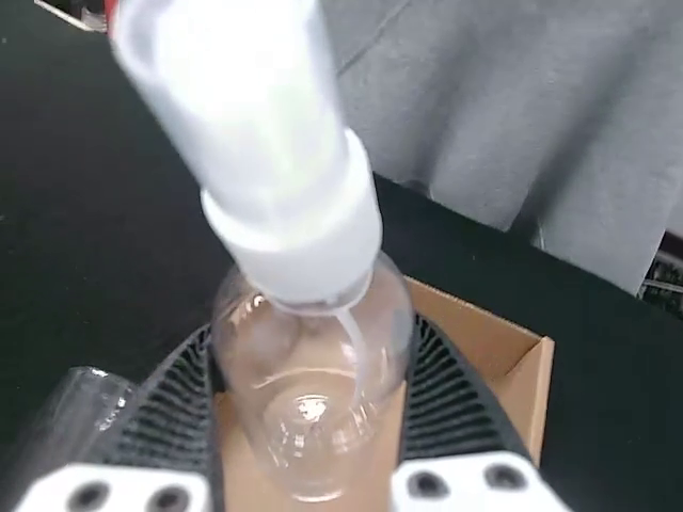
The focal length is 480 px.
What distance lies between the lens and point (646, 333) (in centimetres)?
31.8

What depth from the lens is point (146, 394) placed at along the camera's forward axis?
9.3 cm

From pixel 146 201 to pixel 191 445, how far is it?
275mm

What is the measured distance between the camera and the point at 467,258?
336 millimetres

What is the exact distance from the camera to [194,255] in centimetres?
30.5

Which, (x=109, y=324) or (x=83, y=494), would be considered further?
(x=109, y=324)

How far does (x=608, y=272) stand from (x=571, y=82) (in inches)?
5.76

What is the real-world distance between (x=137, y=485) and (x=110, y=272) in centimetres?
24.0

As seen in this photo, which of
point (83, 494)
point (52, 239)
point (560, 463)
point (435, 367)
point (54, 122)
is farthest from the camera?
point (54, 122)

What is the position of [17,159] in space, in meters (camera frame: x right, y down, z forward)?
(-0.223, -0.063, 0.341)

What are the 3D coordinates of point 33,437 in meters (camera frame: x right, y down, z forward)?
(-0.138, 0.086, 0.222)

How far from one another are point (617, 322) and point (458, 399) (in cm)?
27.9

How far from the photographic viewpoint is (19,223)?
0.303m

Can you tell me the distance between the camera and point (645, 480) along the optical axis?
0.829ft

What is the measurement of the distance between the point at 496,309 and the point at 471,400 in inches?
9.06

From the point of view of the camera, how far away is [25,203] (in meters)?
0.315

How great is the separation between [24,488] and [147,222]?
0.165 meters

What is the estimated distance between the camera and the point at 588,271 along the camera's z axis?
13.67 inches

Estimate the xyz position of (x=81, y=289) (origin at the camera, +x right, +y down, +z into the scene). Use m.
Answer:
(-0.145, 0.023, 0.278)

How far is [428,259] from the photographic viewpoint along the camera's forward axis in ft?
1.084

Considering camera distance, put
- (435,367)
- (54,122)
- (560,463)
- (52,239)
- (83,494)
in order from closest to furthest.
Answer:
1. (83,494)
2. (435,367)
3. (560,463)
4. (52,239)
5. (54,122)

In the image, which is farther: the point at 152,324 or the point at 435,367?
the point at 152,324
